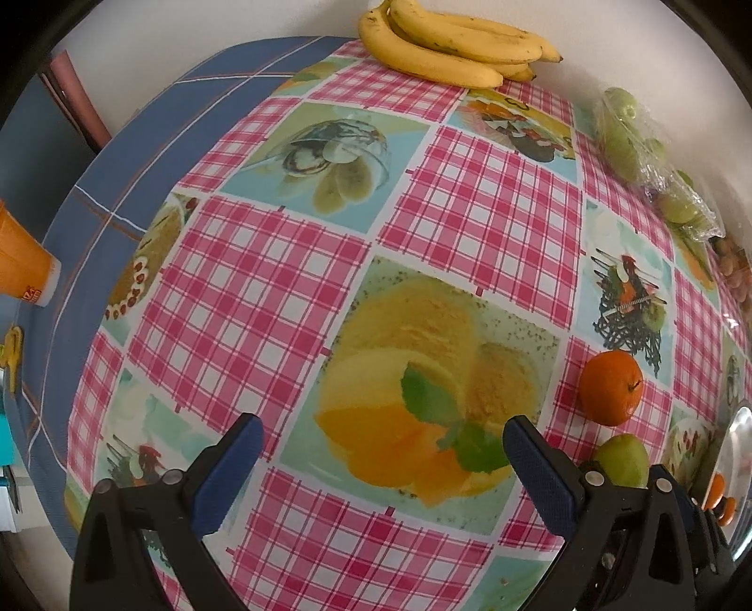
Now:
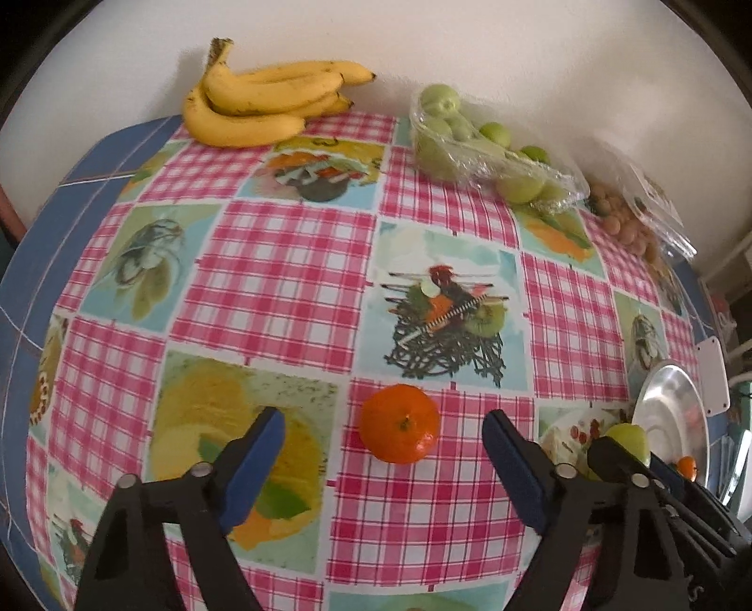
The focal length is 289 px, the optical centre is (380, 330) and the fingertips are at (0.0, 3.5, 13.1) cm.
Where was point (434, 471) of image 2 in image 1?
[609, 440]
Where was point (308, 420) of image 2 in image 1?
[532, 367]
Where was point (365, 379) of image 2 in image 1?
[580, 340]
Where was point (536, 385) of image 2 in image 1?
[674, 385]
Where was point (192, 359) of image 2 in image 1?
[410, 272]
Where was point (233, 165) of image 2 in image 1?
[429, 94]
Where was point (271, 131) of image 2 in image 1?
[471, 74]
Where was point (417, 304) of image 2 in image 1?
[614, 284]
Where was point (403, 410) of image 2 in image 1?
[632, 372]
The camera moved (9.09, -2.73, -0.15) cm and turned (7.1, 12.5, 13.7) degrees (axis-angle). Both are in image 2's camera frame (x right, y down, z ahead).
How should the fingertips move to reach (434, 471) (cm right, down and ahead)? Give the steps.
In image 1: (609, 440)
Lens distortion: too large to triangulate
Depth by eye ≈ 14.5 cm
Right of the camera ≈ 3.0 cm
Down from the camera ≈ 7.8 cm
From the fingertips = (right, down, depth) − fingertips = (3.0, 7.8, 14.5) − (0.0, 3.5, 13.1) = (3.0, 4.3, 1.4) cm
Between the fingers? no
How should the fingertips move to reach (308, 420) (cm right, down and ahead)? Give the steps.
In image 1: (532, 367)
Lens distortion: too large to triangulate
Depth by eye ≈ 14.7 cm
Right of the camera ≈ -3.9 cm
Down from the camera ≈ 4.8 cm
From the fingertips = (right, down, depth) − fingertips = (-3.9, 4.8, 14.7) − (0.0, 3.5, 13.1) = (-3.9, 1.3, 1.6) cm
Between the fingers? maybe
